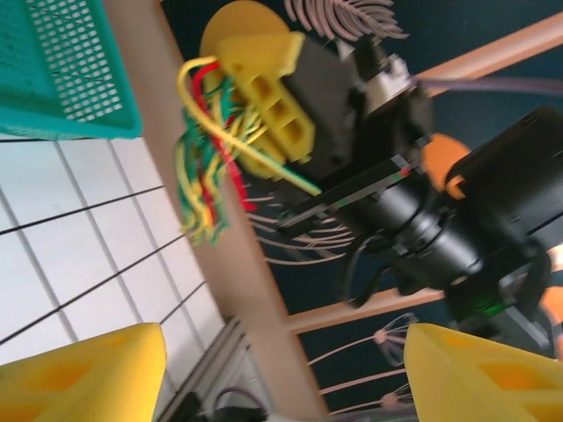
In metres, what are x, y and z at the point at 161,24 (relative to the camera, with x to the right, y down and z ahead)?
(-0.223, -0.355, 0.649)

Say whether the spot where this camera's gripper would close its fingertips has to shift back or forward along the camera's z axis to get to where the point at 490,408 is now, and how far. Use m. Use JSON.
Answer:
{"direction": "back", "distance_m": 0.036}

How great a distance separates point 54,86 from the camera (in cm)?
47.2

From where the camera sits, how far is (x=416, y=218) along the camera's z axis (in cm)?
18.8

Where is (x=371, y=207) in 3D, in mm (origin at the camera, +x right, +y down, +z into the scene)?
(48, -3, 180)

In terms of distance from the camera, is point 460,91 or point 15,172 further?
point 460,91

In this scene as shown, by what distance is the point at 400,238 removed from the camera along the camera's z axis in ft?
0.635

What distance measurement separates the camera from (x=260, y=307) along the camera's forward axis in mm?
735

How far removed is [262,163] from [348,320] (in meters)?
0.592

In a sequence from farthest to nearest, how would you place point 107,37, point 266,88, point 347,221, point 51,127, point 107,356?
point 107,37 > point 51,127 > point 347,221 > point 266,88 > point 107,356

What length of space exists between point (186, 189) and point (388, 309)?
607mm

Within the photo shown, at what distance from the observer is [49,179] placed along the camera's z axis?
43.4cm

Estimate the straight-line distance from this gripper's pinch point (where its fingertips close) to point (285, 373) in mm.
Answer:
734

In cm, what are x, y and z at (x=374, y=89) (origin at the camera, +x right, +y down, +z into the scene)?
(6.1, -7.9, 22.2)

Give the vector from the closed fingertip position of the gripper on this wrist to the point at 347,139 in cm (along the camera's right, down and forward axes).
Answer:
(2.9, -6.7, 6.2)

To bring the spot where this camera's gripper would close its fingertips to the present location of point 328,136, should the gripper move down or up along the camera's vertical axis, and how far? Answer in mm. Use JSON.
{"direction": "up", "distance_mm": 67}

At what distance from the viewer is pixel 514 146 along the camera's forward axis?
0.191m

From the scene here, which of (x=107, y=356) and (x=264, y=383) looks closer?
(x=107, y=356)

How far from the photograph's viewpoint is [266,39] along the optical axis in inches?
6.18

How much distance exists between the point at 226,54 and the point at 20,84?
426 mm

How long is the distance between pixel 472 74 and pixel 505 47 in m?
0.056

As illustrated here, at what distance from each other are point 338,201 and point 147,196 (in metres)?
0.503

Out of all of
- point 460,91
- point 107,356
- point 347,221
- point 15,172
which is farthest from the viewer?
point 460,91

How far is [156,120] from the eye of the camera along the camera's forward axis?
0.688 meters

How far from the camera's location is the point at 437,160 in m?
0.592

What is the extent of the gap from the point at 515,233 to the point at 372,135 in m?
0.104

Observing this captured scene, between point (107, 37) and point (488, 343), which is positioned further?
point (107, 37)
